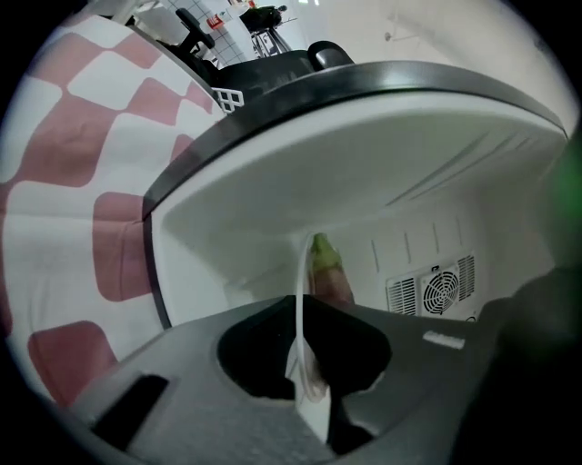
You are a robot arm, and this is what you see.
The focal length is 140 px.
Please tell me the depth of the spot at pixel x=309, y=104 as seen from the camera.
0.041 m
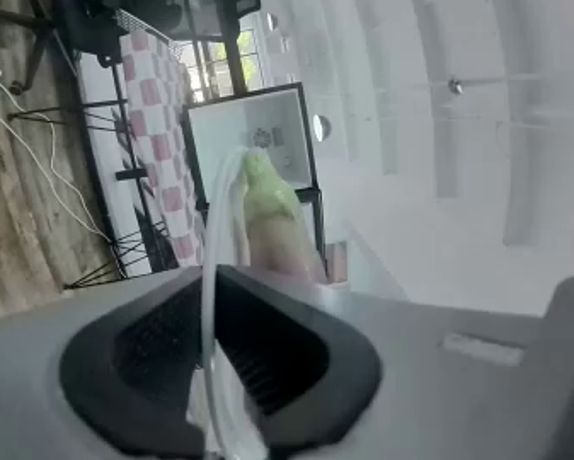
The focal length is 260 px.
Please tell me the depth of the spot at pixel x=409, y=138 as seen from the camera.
4.468 m
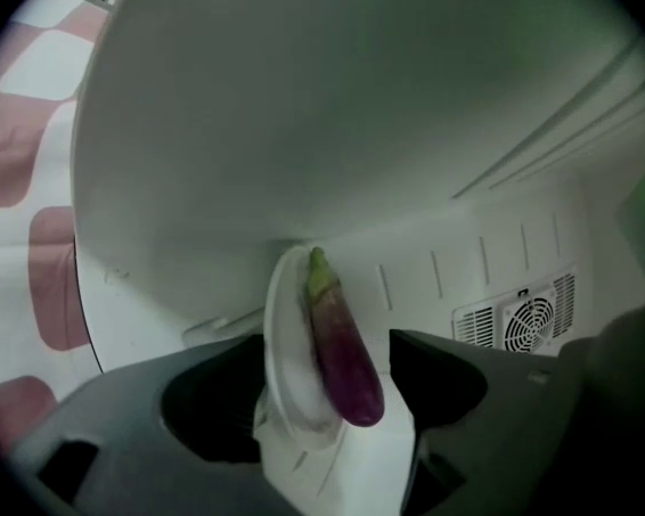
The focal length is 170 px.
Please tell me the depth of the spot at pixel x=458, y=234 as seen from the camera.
0.177 m
